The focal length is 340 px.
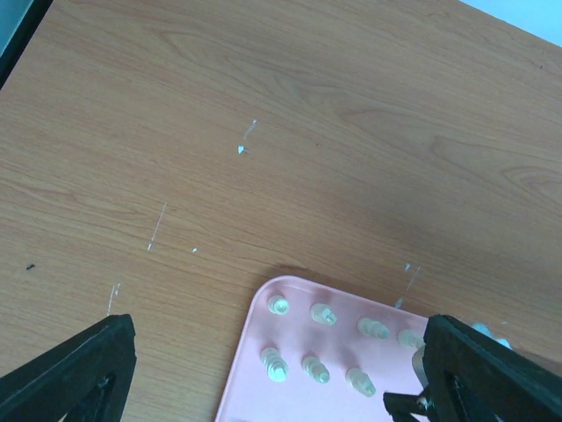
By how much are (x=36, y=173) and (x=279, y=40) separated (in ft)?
0.897

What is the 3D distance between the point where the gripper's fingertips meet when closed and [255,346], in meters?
0.229

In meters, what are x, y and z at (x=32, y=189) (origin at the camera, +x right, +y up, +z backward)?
(-0.216, 0.021, -0.300)

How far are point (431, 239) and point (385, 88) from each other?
6.85 inches

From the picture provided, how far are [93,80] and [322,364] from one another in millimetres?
337

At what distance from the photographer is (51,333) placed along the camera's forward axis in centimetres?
28.3

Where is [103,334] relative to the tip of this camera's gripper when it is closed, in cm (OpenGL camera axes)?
(-4.2, 0.6, 1.6)

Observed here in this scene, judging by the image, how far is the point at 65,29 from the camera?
0.331 meters

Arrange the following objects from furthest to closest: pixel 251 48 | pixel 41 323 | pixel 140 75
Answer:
1. pixel 251 48
2. pixel 140 75
3. pixel 41 323

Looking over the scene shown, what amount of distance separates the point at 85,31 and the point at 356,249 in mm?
344

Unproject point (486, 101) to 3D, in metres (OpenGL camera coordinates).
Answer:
(0.248, 0.132, -0.404)

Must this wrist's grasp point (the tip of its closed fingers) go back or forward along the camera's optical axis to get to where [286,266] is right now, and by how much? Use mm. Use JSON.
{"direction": "forward", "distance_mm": 233}

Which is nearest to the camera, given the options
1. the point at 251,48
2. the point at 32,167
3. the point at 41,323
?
the point at 41,323

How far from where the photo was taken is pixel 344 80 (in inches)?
14.78

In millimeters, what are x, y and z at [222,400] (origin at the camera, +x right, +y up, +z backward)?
(-46, -157, -285)

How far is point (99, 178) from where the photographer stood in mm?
312

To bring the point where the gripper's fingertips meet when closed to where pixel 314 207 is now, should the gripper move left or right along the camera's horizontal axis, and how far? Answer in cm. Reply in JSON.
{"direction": "right", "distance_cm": 3.6}

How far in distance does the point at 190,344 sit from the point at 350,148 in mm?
247

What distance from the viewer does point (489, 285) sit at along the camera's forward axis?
36.2 cm

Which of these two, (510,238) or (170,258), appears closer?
(170,258)

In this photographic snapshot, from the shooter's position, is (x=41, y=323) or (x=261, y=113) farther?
(x=261, y=113)

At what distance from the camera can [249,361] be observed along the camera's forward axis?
0.304 metres

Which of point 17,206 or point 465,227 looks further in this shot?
point 465,227

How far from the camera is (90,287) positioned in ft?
0.967

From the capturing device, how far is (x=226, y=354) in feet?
0.999

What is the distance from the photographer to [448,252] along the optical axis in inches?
14.18

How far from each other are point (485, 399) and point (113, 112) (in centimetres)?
35.1
